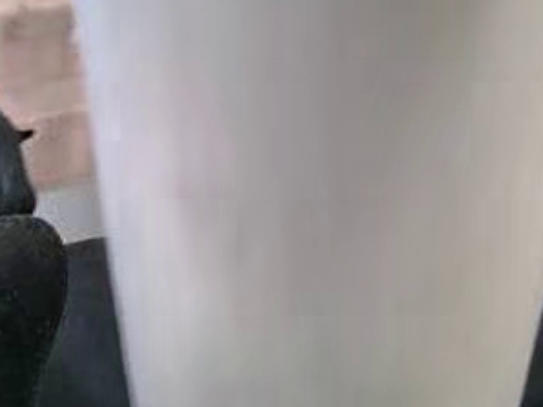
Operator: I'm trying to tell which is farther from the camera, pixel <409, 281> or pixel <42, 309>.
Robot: pixel <42, 309>
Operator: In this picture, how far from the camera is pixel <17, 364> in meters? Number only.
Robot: 0.078
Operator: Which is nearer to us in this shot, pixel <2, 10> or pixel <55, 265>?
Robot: pixel <55, 265>
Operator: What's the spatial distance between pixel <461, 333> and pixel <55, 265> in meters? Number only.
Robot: 0.051
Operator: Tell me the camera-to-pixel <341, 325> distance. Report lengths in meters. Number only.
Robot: 0.064
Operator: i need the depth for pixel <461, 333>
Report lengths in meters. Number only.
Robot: 0.067
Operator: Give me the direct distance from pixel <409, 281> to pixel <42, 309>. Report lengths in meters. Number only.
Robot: 0.045
